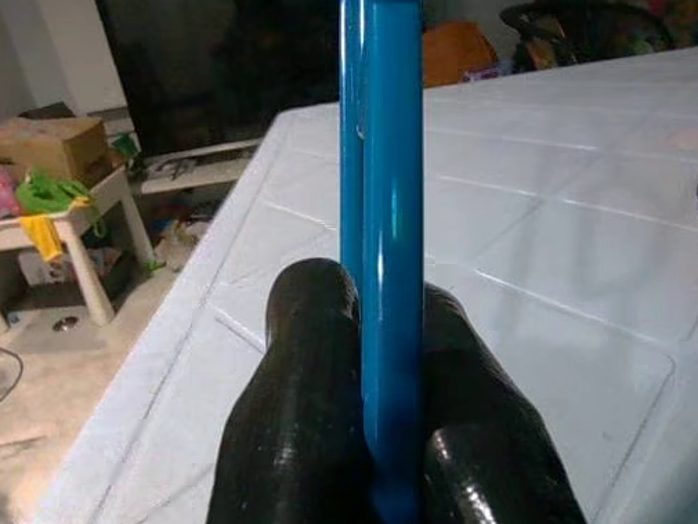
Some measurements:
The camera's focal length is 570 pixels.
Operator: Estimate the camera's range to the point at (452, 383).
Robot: approximately 6.7 cm
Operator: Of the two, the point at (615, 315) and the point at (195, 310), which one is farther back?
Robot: the point at (195, 310)
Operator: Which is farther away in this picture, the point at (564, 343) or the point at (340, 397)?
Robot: the point at (564, 343)
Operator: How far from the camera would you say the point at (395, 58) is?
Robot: approximately 6.6 cm
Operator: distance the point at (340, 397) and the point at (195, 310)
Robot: approximately 25.5 cm
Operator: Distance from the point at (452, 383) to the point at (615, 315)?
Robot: approximately 21.0 cm
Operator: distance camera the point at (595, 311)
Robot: approximately 25.4 cm
